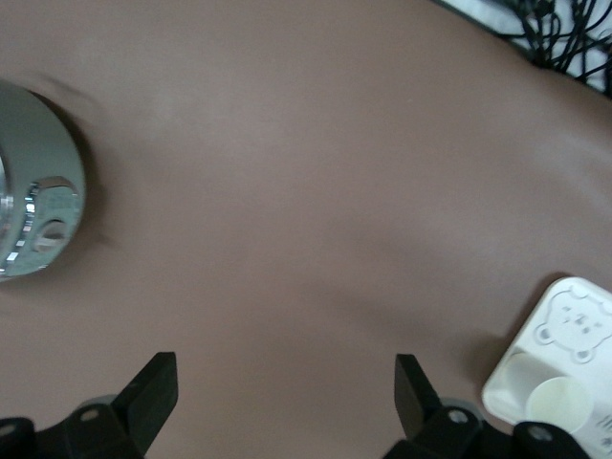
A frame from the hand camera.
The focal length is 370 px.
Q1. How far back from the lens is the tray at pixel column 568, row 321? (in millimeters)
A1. About 499 mm.

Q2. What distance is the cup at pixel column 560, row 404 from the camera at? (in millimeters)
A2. Roughly 421 mm.

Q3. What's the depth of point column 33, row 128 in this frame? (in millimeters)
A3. Around 393 mm.

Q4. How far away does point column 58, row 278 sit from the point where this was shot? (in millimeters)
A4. It's 502 mm away.

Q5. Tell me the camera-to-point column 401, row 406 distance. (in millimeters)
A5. Close to 138 mm.

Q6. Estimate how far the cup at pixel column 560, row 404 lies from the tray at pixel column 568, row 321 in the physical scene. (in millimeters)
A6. Around 127 mm, point to point.

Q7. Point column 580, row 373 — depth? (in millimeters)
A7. Approximately 511 mm.

